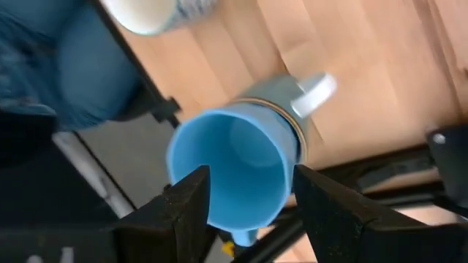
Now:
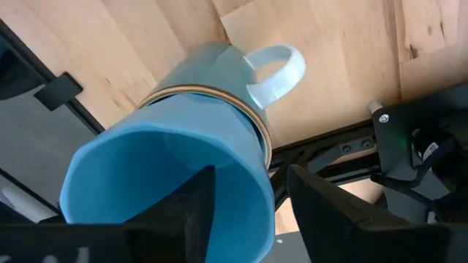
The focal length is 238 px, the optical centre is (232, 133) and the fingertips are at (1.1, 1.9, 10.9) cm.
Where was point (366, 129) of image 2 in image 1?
[423, 151]
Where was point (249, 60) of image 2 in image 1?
[301, 85]
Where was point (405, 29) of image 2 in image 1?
[455, 54]
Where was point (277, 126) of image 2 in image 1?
[331, 145]
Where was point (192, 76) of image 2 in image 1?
[252, 91]
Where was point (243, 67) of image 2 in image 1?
[293, 90]
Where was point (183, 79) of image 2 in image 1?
[245, 93]
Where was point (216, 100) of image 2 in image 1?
[266, 107]
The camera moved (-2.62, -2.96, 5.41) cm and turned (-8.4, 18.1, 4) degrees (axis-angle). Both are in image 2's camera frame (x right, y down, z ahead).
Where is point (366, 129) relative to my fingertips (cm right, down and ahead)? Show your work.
Match in image 1: (423, 151)
Lens distortion: small
With the camera's turn undone = (423, 151) rotated by (8.4, -18.1, -4) degrees = (322, 107)
Shift in x = 322 − 366 = -44 px
Pixels from centre = 322 − 232 = 90 px
Depth = (focal length × move right − pixels from centre × move ahead) ÷ shift = (238 × (-2.62) − 90 × 5.41) ÷ (-44) = (-623.56 − 486.9) ÷ (-44) = -1110.46 ÷ (-44) = 25.2 cm
Right of the camera ≈ 14.4 cm
Down from the camera ≈ -0.4 cm
From the fingertips = (right, down, depth) − fingertips = (14.4, -0.4, 25.2) − (1.1, 1.9, 10.9) = (13.3, -2.3, 14.3) cm
Between the fingers? no
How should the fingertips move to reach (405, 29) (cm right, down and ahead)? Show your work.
Match in image 1: (455, 54)
Lens distortion: small
With the camera's turn undone = (455, 54) rotated by (8.4, -18.1, -4) degrees = (345, 22)
Shift in x = 345 − 405 = -60 px
Pixels from centre = 345 − 232 = 113 px
Depth = (focal length × move right − pixels from centre × move ahead) ÷ shift = (238 × (-2.62) − 113 × 5.41) ÷ (-60) = (-623.56 − 611.33) ÷ (-60) = -1234.89 ÷ (-60) = 20.6 cm
Right of the camera ≈ 15.2 cm
Down from the camera ≈ -9.2 cm
From the fingertips = (right, down, depth) − fingertips = (15.2, -9.2, 20.6) − (1.1, 1.9, 10.9) = (14.1, -11.1, 9.7) cm
Between the fingers? no
